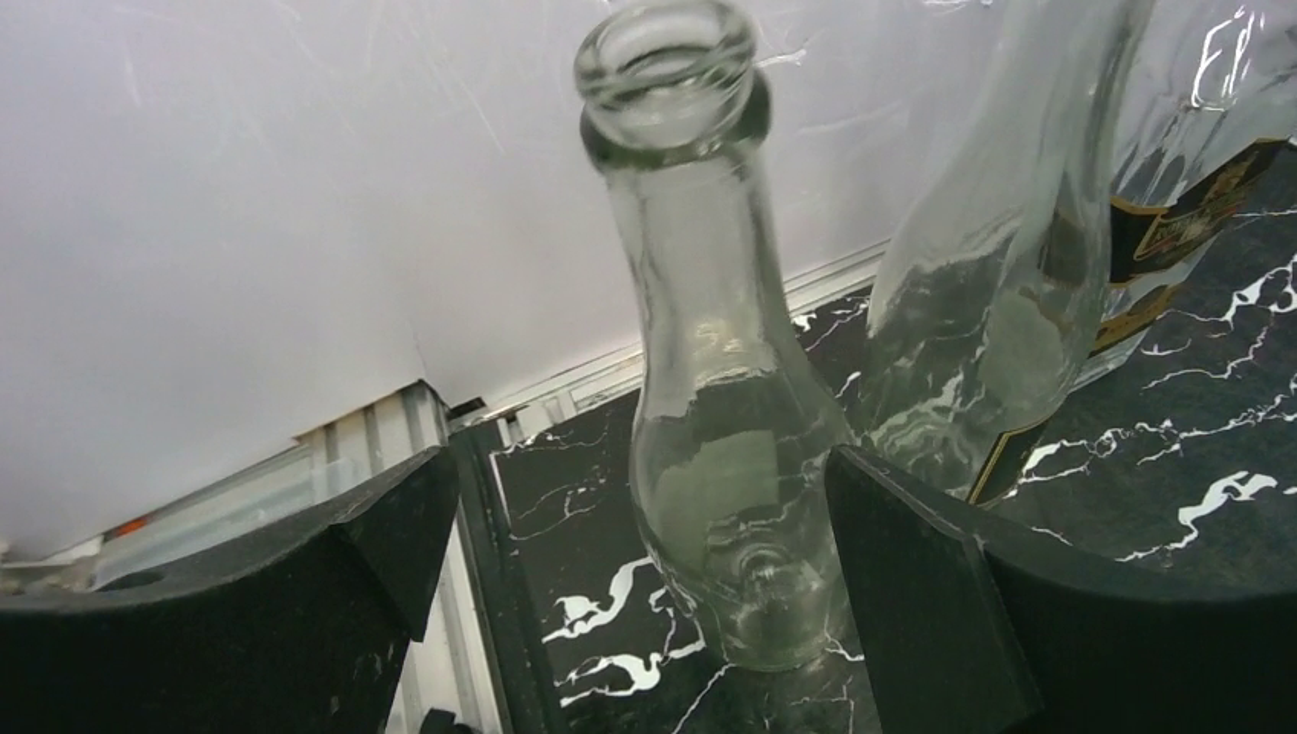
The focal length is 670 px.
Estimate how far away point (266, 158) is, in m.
0.311
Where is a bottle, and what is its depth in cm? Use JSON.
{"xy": [993, 271], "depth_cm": 20.8}
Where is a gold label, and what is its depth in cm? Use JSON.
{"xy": [1014, 444], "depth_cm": 26.5}
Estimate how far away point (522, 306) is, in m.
0.439
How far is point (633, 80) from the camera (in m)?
0.101
